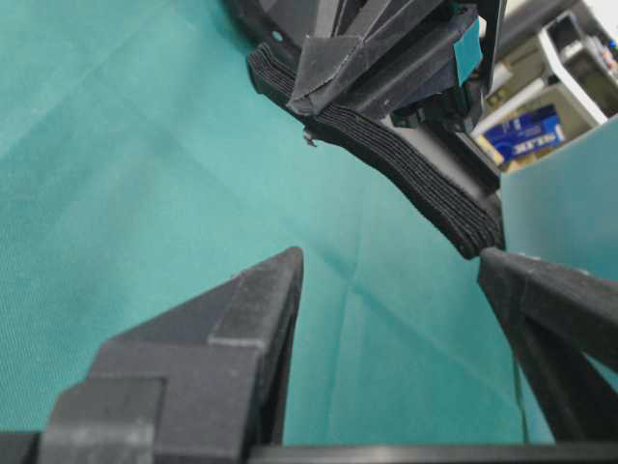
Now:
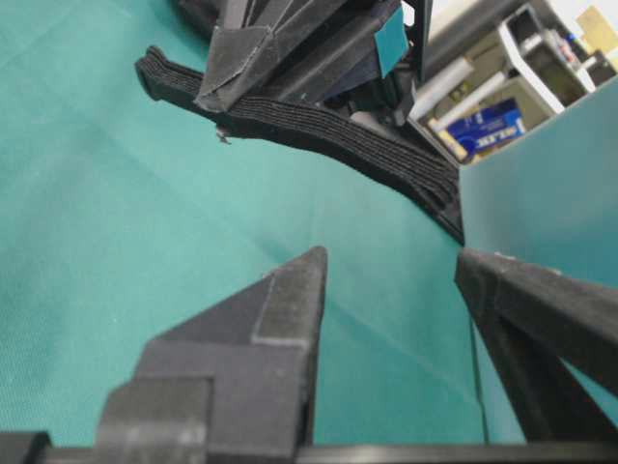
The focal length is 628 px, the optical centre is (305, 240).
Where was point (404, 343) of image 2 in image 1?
[447, 345]
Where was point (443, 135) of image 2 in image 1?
[481, 141]
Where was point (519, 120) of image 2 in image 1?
[557, 127]
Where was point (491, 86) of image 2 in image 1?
[530, 92]
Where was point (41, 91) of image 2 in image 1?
[118, 100]
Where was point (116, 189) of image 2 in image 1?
[185, 193]
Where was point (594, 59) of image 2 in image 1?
out of view
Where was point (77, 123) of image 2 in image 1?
[150, 130]
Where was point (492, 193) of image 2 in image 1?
[534, 202]
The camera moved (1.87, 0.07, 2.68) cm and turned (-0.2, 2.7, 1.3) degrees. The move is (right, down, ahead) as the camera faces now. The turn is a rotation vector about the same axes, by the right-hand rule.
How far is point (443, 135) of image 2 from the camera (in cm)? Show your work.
Same point in image 1: (481, 141)
Lens distortion: small
With the camera's turn undone = (481, 141) rotated by (0.2, -2.7, -1.3) degrees = (447, 136)
Parallax in x = 447 - 443 = 4 px, too small to triangulate
Depth ≈ 257.7 cm
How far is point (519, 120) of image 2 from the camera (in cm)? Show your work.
Same point in image 1: (557, 127)
Lens distortion: small
With the camera's turn undone = (557, 127) rotated by (0.2, -2.7, -1.3) degrees = (521, 121)
Parallax in x = 521 - 519 = 2 px, too small to triangulate
Depth ≈ 251.1 cm
